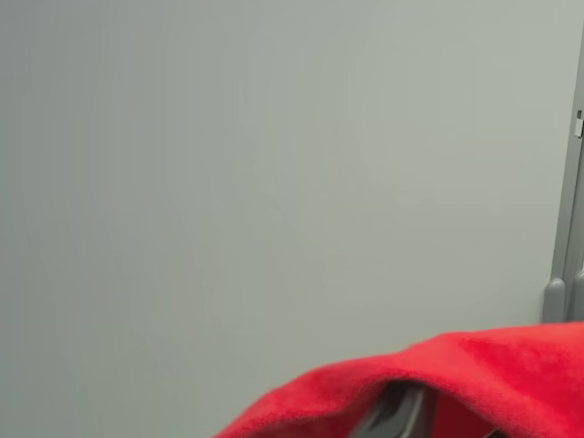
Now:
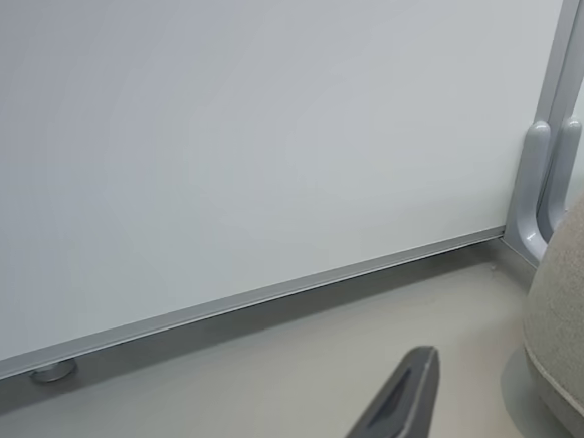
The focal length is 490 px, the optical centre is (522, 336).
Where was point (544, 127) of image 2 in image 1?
[559, 282]
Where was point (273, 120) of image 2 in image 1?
[354, 314]
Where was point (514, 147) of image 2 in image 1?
[536, 303]
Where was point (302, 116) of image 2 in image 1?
[373, 308]
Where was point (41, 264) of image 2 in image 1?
[200, 426]
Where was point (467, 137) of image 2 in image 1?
[496, 301]
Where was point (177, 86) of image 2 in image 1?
[293, 304]
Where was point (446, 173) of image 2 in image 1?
[482, 329]
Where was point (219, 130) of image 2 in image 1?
[318, 326]
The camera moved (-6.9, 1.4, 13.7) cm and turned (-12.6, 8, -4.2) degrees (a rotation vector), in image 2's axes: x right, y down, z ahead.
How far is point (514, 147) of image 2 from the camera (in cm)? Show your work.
Same point in image 1: (536, 303)
Lens distortion: small
Without the rotation = (536, 303) rotated by (12.6, -8, 4.2) degrees = (473, 189)
Shift in y = 189 - 147 = 42 px
Pixels from centre = 189 - 336 = -147 px
Depth = (focal length · move down - pixels from centre · move ahead) / shift = (490 · 1.4 - (-147) · 13.7) / 42 = (686 - (-2013.9)) / 42 = 2699.9 / 42 = 64.3 cm
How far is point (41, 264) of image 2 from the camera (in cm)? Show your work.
Same point in image 1: (200, 426)
Lens distortion: too large to triangulate
Estimated depth ≈ 37.2 cm
